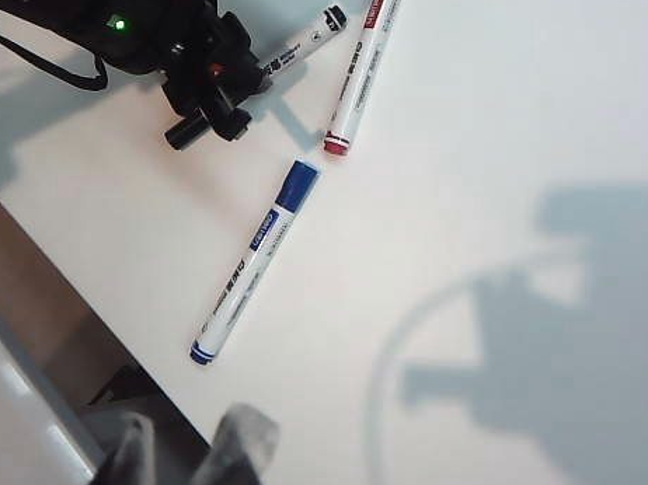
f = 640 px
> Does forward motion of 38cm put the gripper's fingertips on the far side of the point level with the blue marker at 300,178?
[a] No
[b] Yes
[b] Yes
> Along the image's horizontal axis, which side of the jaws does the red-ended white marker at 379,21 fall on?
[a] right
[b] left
[a] right
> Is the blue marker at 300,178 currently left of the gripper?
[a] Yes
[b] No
[b] No
